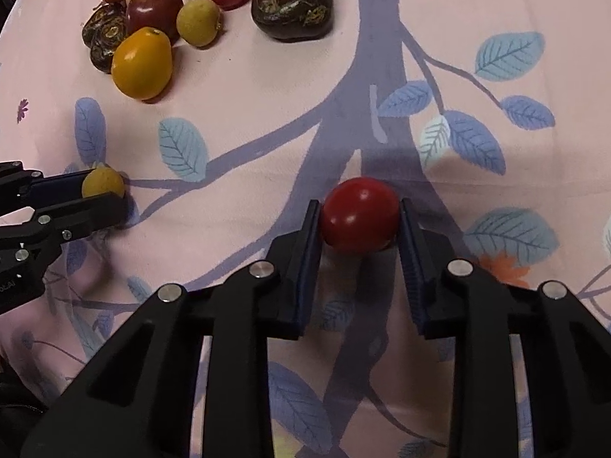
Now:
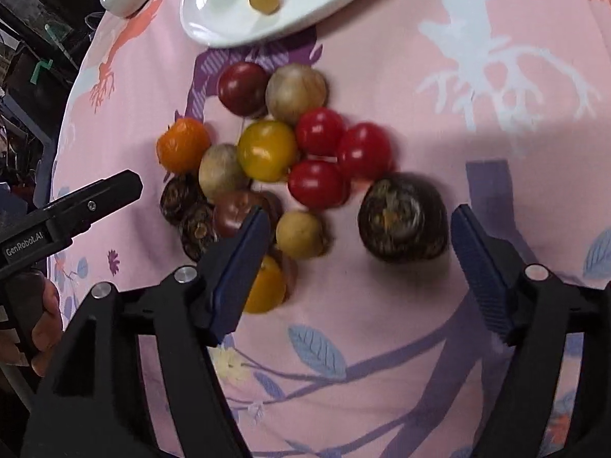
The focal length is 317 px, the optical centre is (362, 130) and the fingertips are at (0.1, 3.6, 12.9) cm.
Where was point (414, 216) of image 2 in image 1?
out of view
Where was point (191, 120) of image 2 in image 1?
out of view
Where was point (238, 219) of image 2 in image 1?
[149, 2]
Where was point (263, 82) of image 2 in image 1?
out of view
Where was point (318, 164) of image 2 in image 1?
out of view
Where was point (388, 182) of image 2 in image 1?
out of view
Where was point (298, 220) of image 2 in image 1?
[201, 1]
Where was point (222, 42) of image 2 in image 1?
out of view
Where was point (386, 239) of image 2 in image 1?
[272, 2]
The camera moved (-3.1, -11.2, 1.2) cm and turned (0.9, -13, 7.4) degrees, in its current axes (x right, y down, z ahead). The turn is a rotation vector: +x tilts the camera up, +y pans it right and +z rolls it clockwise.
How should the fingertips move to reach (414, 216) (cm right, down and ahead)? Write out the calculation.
In image 1: out of view, so can't triangulate
Depth ≈ 14.3 cm
Right of the camera ≈ 2.5 cm
Down from the camera ≈ 4.1 cm
From the fingertips = (right, down, depth) − fingertips = (2.5, 4.1, 14.3) − (0.1, 3.6, 12.9) = (2.4, 0.5, 1.4) cm
Would closing now pinch that exact spot? maybe
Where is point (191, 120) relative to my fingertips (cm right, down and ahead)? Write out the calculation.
In image 1: out of view, so can't triangulate
Depth ≈ 21.5 cm
Right of the camera ≈ -12.9 cm
Down from the camera ≈ -0.7 cm
From the fingertips = (right, down, depth) − fingertips = (-12.9, -0.7, 21.5) − (0.1, 3.6, 12.9) = (-13.0, -4.3, 8.6) cm
Would closing now pinch that exact spot? no
